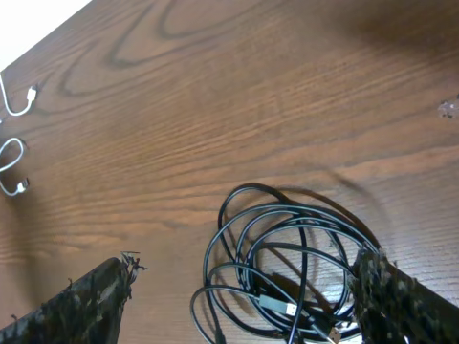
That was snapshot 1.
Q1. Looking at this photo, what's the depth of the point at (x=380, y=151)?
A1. about 269 mm

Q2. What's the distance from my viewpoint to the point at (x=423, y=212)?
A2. about 254 mm

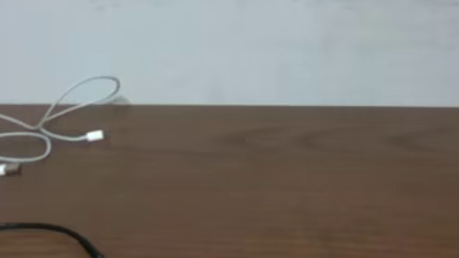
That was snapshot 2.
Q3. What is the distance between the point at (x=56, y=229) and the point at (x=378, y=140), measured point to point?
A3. about 351 mm

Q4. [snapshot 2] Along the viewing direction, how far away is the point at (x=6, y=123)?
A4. about 590 mm

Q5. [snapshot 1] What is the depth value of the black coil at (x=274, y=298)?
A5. about 292 mm

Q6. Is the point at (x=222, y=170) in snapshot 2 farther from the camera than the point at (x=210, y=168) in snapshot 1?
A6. yes

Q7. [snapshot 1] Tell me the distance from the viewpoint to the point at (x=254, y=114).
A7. about 326 mm

